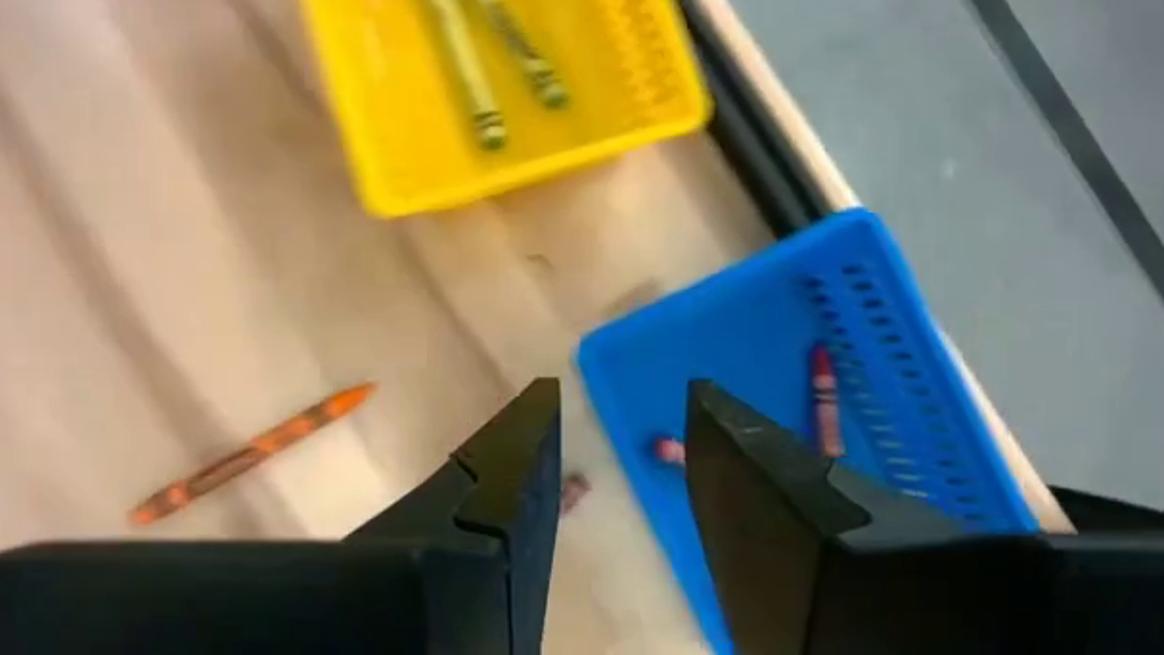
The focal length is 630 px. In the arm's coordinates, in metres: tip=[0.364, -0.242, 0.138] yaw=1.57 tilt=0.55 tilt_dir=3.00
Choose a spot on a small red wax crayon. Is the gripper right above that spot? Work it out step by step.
Small red wax crayon: pixel (824, 399)
Spot straight below the gripper: (595, 421)
Error right in the image ≈ 0.098 m
Error up in the image ≈ 0.009 m
Image right, in the arm's axes = (cos(yaw), sin(yaw)) = (cos(1.57), sin(1.57)) = (0.001, 1.000)
Image up, in the arm's axes = (-sin(yaw), cos(yaw)) = (-1.000, 0.001)
Move = error right × image right + error up × image up = 0.098 × (0.001, 1.000) + 0.009 × (-1.000, 0.001) = (-0.009, 0.098) m
Target = tip + move = (0.364, -0.242) + (-0.009, 0.098) = (0.355, -0.144) m
Length of the move = √((-0.009)² + 0.098²) = 0.098 m
Lined up (within 0.02 m)? 0.098 ≥ 0.02, so no
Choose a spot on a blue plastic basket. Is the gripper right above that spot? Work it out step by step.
Blue plastic basket: pixel (887, 332)
Spot straight below the gripper: (595, 421)
Error right in the image ≈ 0.106 m
Error up in the image ≈ 0.031 m
Image right, in the arm's axes = (cos(yaw), sin(yaw)) = (cos(1.57), sin(1.57)) = (0.001, 1.000)
Image up, in the arm's axes = (-sin(yaw), cos(yaw)) = (-1.000, 0.001)
Move = error right × image right + error up × image up = 0.106 × (0.001, 1.000) + 0.031 × (-1.000, 0.001) = (-0.031, 0.106) m
Target = tip + move = (0.364, -0.242) + (-0.031, 0.106) = (0.333, -0.136) m
Length of the move = √((-0.031)² + 0.106²) = 0.110 m
Lined up (within 0.02 m)? 0.110 ≥ 0.02, so no
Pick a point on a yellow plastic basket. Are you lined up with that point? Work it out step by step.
Yellow plastic basket: pixel (408, 169)
Spot straight below the gripper: (595, 421)
Error right in the image ≈ -0.068 m
Error up in the image ≈ 0.097 m
Image right, in the arm's axes = (cos(yaw), sin(yaw)) = (cos(1.57), sin(1.57)) = (0.001, 1.000)
Image up, in the arm's axes = (-sin(yaw), cos(yaw)) = (-1.000, 0.001)
Move = error right × image right + error up × image up = -0.068 × (0.001, 1.000) + 0.097 × (-1.000, 0.001) = (-0.097, -0.068) m
Target = tip + move = (0.364, -0.242) + (-0.097, -0.068) = (0.267, -0.310) m
Length of the move = √((-0.097)² + (-0.068)²) = 0.118 m
Lined up (within 0.02 m)? 0.118 ≥ 0.02, so no
